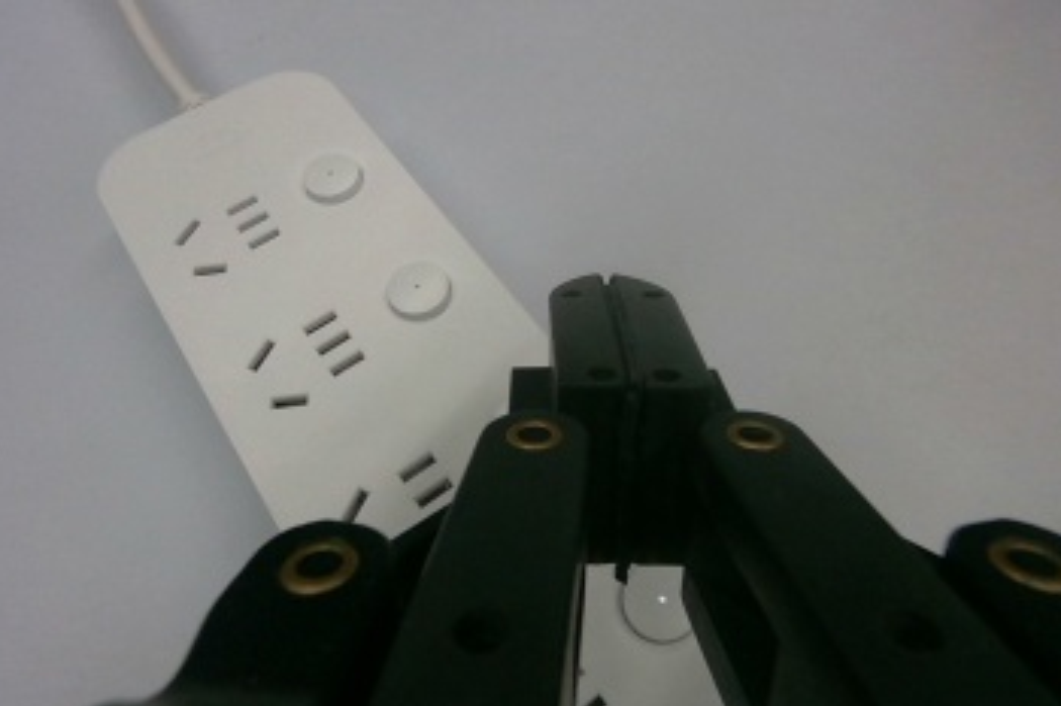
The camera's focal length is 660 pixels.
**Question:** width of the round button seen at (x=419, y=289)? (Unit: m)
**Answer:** 0.014 m

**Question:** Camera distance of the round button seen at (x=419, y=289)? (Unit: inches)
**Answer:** 5.8 in

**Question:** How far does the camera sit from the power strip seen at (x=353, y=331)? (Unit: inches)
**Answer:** 5.7 in

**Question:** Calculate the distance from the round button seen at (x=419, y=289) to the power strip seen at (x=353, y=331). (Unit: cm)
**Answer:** 1.7 cm

